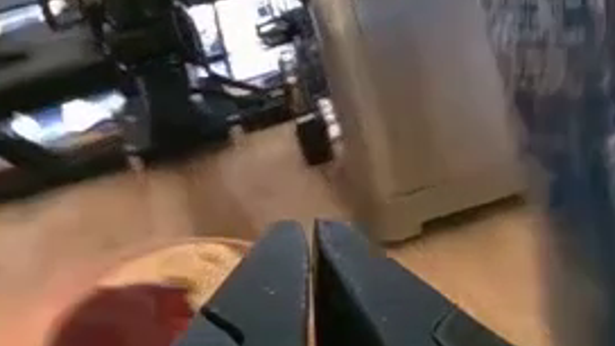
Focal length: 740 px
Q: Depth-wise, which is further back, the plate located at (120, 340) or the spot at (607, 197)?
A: plate located at (120, 340)
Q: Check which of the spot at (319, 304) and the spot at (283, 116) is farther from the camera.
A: spot at (283, 116)
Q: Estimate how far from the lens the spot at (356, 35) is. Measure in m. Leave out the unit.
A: 0.455
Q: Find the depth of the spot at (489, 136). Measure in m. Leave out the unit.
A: 0.489
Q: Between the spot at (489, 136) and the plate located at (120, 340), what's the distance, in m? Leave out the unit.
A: 0.273
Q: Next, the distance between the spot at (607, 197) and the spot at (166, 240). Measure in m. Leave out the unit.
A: 0.391
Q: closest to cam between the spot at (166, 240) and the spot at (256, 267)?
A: spot at (256, 267)
